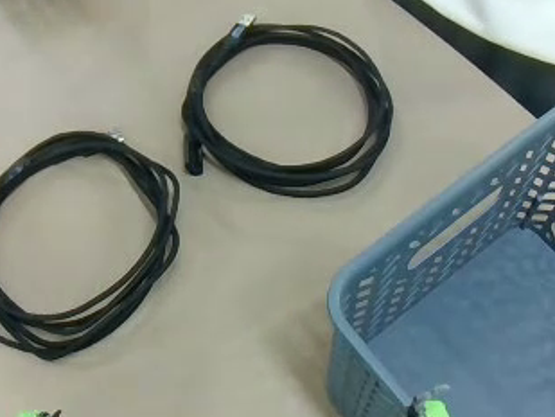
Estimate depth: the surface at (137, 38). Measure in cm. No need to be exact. approximately 56 cm
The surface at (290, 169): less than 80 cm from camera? yes
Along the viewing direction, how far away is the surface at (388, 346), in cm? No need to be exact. approximately 41 cm
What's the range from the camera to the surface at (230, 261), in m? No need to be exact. approximately 0.44 m
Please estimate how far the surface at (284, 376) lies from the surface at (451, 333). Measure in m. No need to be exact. approximately 0.11 m
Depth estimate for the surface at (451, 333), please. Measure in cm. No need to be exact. approximately 42 cm
